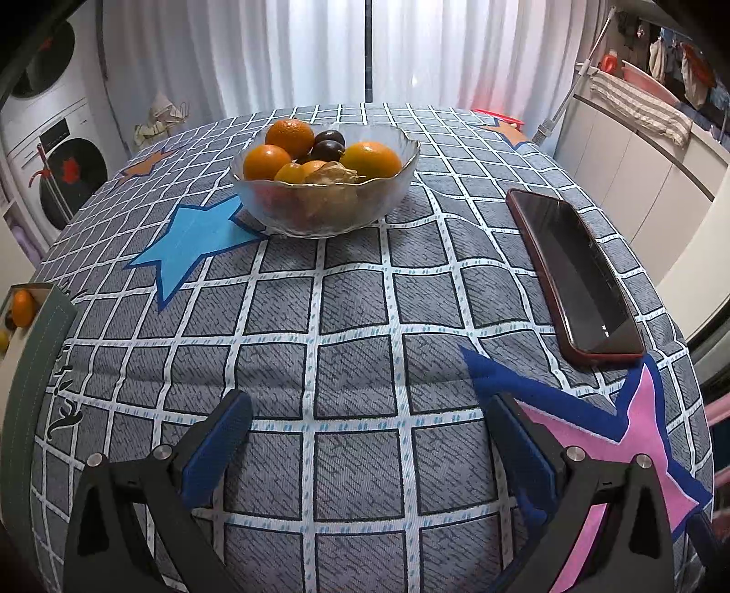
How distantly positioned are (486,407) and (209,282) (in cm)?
16.6

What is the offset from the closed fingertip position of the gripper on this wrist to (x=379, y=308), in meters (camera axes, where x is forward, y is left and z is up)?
(0.008, -0.006, 0.036)

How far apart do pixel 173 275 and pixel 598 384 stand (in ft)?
0.885

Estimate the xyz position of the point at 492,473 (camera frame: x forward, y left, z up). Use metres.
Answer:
(0.093, -0.051, -0.066)

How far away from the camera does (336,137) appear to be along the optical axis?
7.25 inches

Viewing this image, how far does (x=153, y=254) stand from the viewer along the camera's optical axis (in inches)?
6.79

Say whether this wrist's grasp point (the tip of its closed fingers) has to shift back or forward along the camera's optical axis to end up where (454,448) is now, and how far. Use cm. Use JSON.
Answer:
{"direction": "back", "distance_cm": 3.0}

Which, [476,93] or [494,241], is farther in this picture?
[476,93]

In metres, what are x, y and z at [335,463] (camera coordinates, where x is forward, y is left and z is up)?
(0.098, 0.012, -0.059)

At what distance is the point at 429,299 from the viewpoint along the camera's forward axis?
0.470ft

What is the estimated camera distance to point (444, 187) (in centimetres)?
21.6

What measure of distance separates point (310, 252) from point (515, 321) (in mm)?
124

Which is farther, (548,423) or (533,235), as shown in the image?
(533,235)

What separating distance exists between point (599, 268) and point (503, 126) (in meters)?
0.348

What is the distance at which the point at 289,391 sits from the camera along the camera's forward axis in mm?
115

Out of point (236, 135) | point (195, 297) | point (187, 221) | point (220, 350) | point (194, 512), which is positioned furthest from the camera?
point (236, 135)

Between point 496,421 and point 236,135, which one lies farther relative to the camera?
point 236,135

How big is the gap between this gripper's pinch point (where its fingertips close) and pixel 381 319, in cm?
3.2

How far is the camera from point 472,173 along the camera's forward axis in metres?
0.238

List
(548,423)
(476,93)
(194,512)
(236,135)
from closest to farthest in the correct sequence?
(194,512) < (548,423) < (236,135) < (476,93)

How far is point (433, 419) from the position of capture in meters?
0.108

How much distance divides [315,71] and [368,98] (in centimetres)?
31.4

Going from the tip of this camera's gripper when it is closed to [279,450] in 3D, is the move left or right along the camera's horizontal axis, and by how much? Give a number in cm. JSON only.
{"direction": "left", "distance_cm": 3.5}

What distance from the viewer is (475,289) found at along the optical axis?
0.146 m

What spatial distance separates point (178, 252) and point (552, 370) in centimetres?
24.9

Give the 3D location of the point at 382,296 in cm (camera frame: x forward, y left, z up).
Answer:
(14.3, -0.8, 0.8)

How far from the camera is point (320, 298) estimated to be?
14.5 cm
